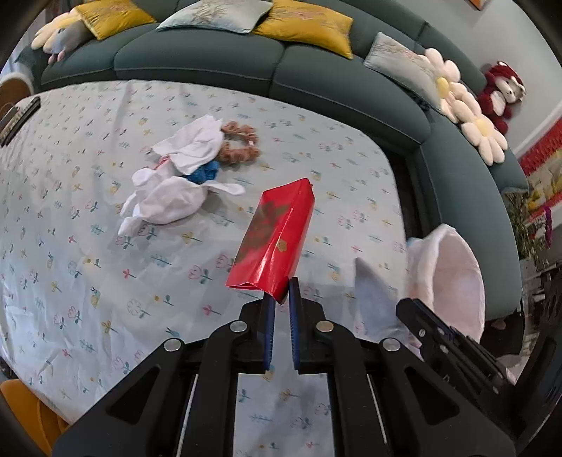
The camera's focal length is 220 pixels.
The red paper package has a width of 3.6 cm.
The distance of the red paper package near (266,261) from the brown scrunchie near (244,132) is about 24.1 cm.
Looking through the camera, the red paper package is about 11.4 cm away.
